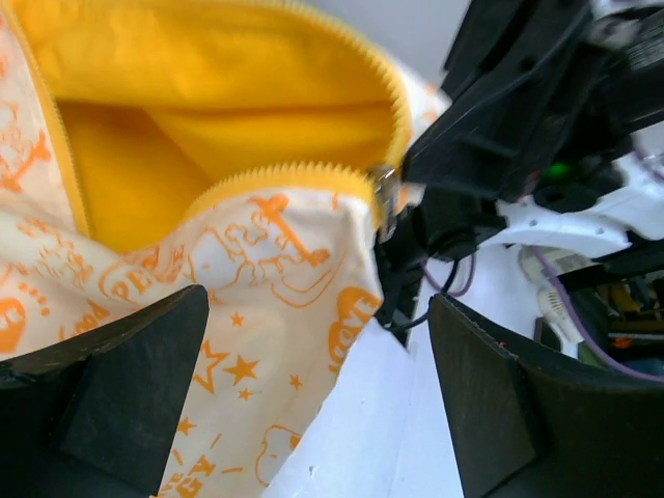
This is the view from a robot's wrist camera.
So how far away from us is the slider near (384, 198) in this picture (centimetres)? No need to be exact. Don't use digits.
sixteen centimetres
Tell me which of the spot at (26, 418) and the spot at (407, 236) is more distant from the lens.
the spot at (407, 236)
Can you see whether the spot at (651, 252) or the spot at (583, 177) is farther from the camera?
the spot at (651, 252)
In three-dimensional space, how far apart are the slider near (384, 198) and the spot at (583, 177) (centimetres)? No need to be exact. Don't use digits.
twenty-three centimetres
What's the length of the vector from the spot at (407, 236) to the spot at (433, 148) (centimetres)? No need to be exact. Don't use digits.
twenty-nine centimetres
Judging by depth only, is the spot at (175, 402) nearer to the viewer than the spot at (107, 394)? Answer yes or no.
no
distance camera the spot at (433, 148)
(in centimetres) No need to be exact. Don't use digits.
seventeen centimetres
